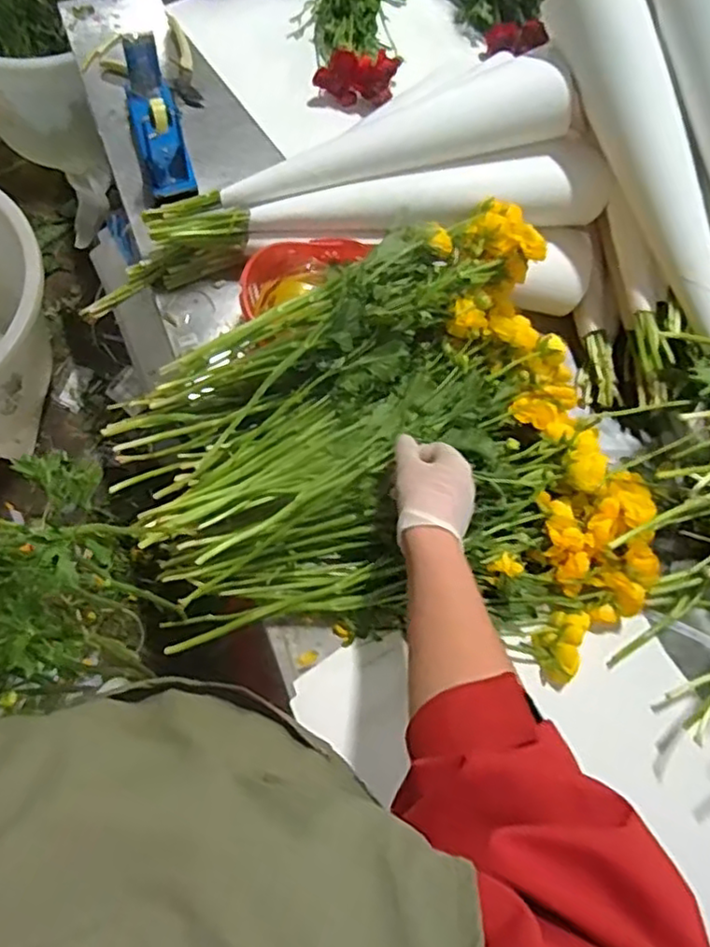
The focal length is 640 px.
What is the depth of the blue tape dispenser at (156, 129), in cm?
85.4
